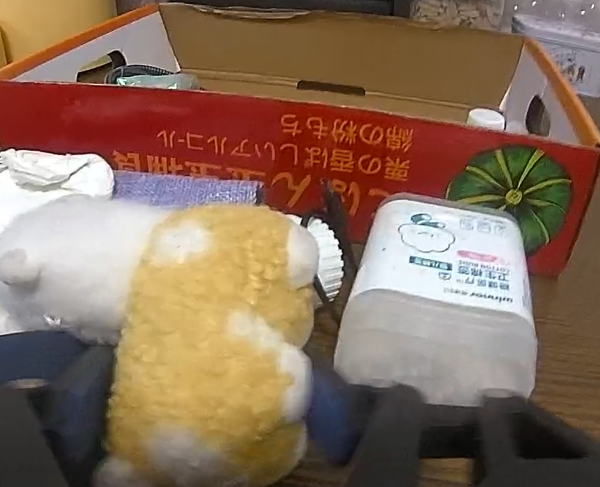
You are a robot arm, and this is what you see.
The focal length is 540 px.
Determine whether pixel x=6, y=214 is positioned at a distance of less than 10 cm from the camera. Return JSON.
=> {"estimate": false}
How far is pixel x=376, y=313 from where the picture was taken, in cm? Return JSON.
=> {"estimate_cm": 16.9}
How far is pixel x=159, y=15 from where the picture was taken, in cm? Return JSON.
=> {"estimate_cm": 45.1}
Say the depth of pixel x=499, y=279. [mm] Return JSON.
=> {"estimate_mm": 178}
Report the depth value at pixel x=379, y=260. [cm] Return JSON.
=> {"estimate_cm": 18.7}
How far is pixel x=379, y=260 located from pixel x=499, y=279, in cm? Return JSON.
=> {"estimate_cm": 4.3}
